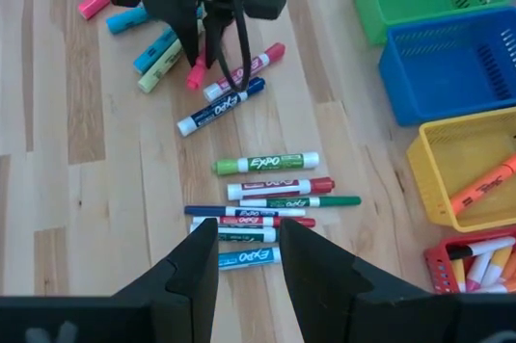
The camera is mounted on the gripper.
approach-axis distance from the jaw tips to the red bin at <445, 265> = 0.154 m
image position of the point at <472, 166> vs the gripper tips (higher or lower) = higher
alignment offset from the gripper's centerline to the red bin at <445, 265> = 0.206 m right, then 0.131 m down
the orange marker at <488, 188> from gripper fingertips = 0.367 m
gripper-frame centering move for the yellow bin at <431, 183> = 0.211 m right, then 0.067 m down
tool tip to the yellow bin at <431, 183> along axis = 0.206 m
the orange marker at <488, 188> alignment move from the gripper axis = 0.285 m right, then 0.078 m down
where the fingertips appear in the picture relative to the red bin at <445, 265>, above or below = above
